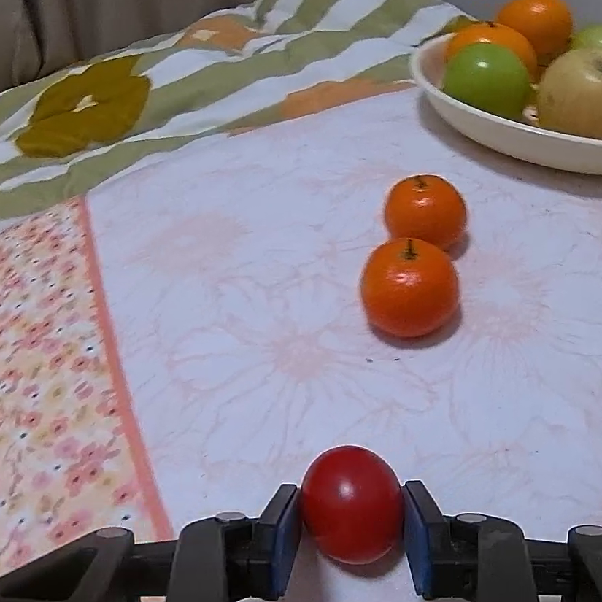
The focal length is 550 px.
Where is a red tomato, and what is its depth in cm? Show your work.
Position in the image: (351, 494)
Endpoints: (351, 446), (351, 563)
Size in the image = 563 - 446 = 117 px
Actual size ≈ 3.2 cm
Distance from the camera = focal length * actual size / size in the image = 550 * 3.2 / 117 = 15.0 cm
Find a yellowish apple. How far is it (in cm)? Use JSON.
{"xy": [594, 93], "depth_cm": 23.6}
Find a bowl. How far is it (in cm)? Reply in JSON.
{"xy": [549, 148], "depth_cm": 25.2}
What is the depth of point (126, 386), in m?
0.208
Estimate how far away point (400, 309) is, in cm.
19.8
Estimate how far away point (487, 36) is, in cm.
29.6
